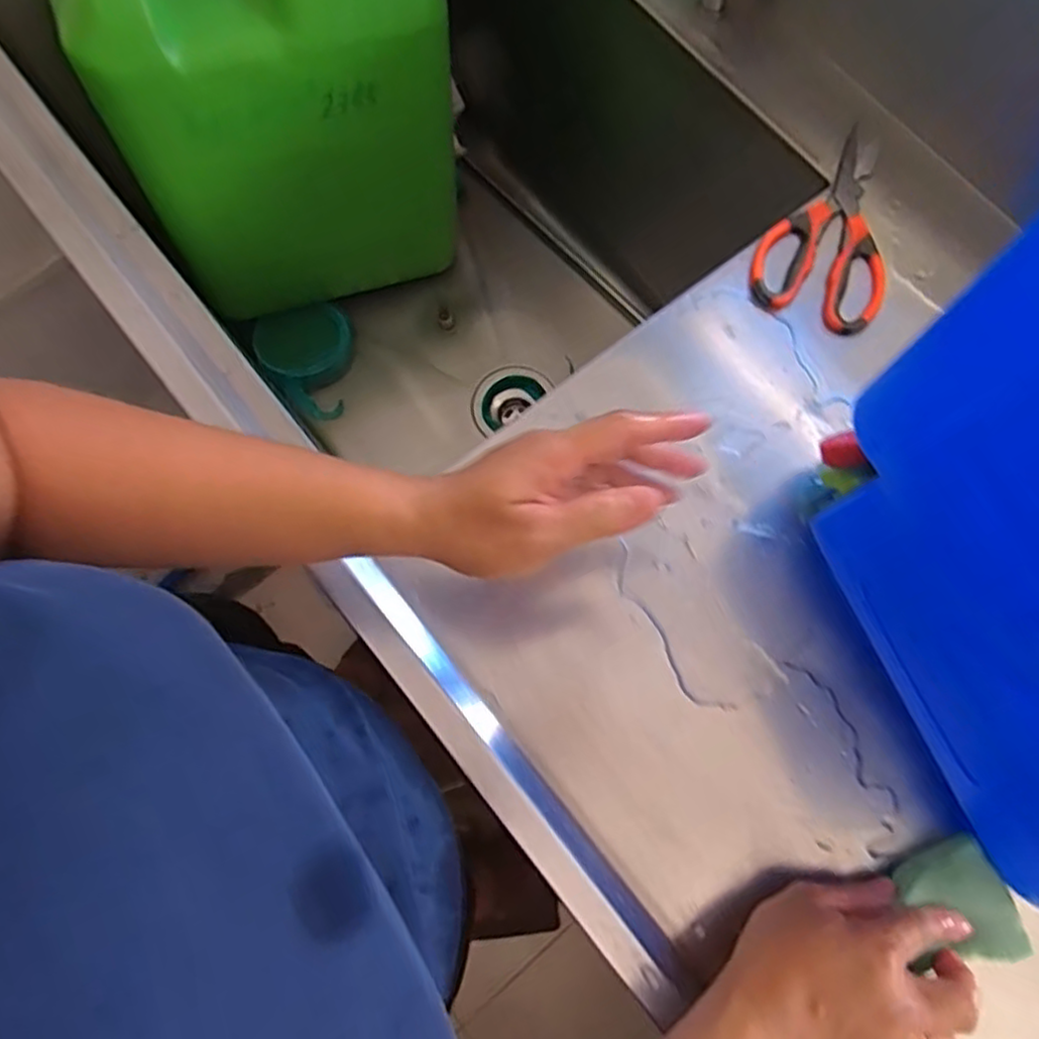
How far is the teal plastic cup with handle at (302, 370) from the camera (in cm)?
92.9
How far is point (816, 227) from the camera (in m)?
0.556
